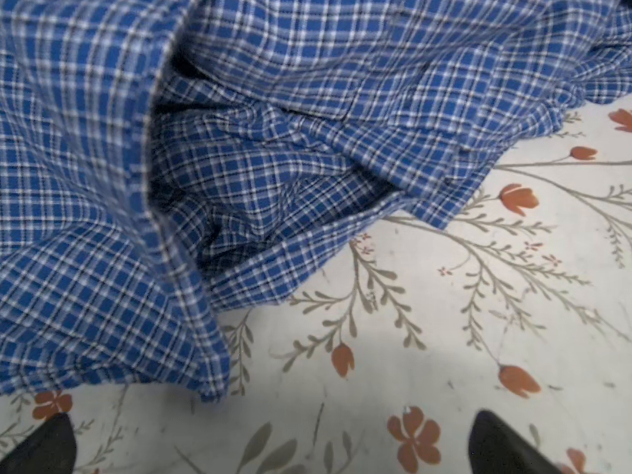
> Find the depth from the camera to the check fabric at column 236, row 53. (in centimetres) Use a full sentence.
In camera coordinates, the check fabric has a depth of 11.0 centimetres.
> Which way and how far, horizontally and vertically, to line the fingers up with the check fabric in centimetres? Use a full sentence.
To face the check fabric head-on, the hand should translate 0.8 centimetres to the left and 7.4 centimetres up.
